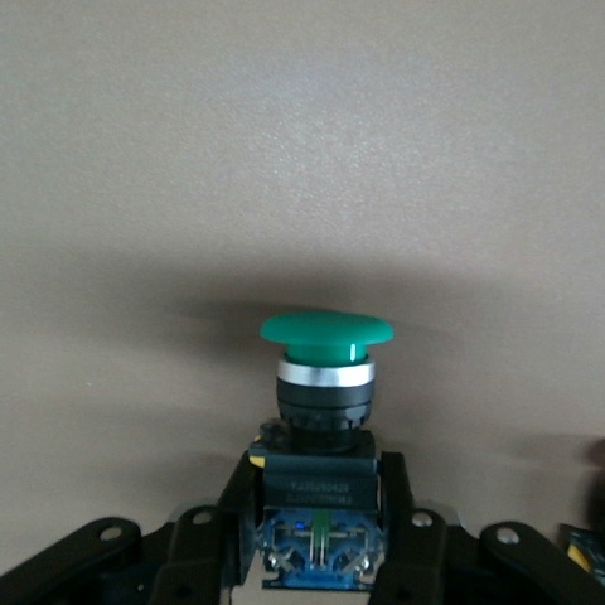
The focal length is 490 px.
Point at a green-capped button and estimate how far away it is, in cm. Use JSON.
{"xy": [325, 339], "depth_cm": 13.6}
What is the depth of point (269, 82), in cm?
15.1
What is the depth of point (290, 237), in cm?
15.9
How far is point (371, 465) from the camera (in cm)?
13.6
